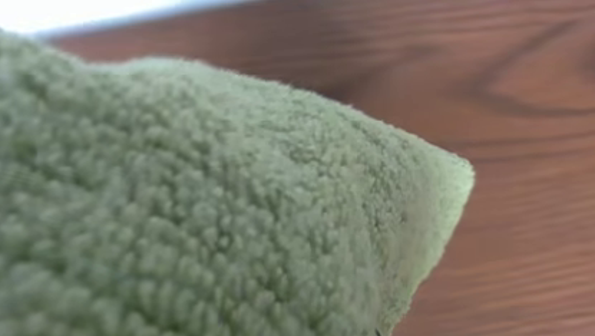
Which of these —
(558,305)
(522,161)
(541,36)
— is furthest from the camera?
(541,36)

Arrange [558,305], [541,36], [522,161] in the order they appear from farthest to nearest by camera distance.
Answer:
1. [541,36]
2. [522,161]
3. [558,305]

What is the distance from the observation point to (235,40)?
13.10 inches

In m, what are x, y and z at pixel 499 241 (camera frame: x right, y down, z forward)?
(0.129, 0.047, 0.293)

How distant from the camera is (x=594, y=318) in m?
0.28

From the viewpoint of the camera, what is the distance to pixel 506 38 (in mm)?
327

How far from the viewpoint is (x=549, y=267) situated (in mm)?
288

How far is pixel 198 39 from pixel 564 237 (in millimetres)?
281

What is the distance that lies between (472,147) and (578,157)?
0.236 ft

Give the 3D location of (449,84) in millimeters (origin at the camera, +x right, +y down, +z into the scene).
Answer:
(106, -59, 320)

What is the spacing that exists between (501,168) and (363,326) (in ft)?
0.88

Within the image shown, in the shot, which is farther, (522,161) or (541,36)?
(541,36)

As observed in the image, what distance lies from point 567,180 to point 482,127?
2.54 inches

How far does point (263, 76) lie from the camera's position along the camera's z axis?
0.32 m

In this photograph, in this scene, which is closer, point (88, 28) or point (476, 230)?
point (476, 230)

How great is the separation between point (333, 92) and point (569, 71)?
0.557 feet

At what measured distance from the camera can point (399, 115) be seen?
31.5 centimetres

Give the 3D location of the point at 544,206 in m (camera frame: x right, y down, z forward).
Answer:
(0.161, 0.025, 0.297)

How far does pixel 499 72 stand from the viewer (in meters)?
0.32

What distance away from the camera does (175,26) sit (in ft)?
1.11

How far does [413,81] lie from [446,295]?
14.4cm

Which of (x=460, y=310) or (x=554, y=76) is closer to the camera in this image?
(x=460, y=310)

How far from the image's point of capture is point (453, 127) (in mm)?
312
